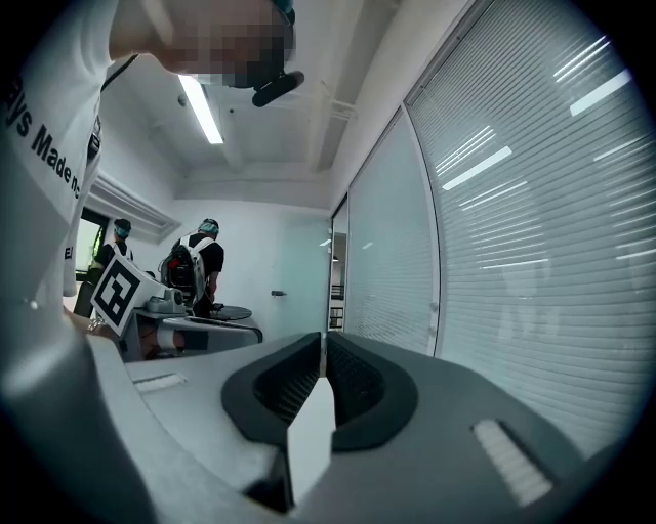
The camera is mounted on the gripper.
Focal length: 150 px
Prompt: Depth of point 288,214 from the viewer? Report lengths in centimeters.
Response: 247.9 cm.

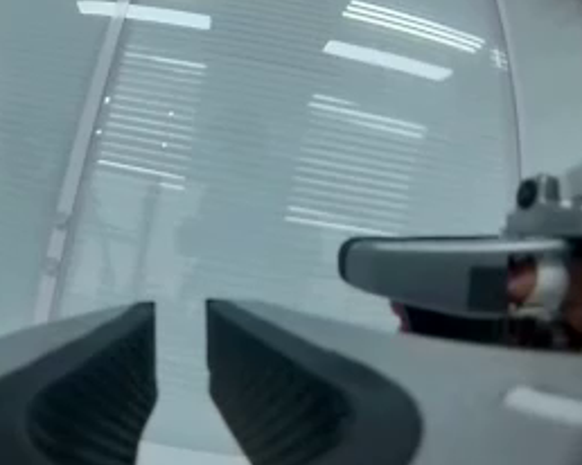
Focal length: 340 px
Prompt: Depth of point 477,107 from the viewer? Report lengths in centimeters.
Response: 92.1 cm.

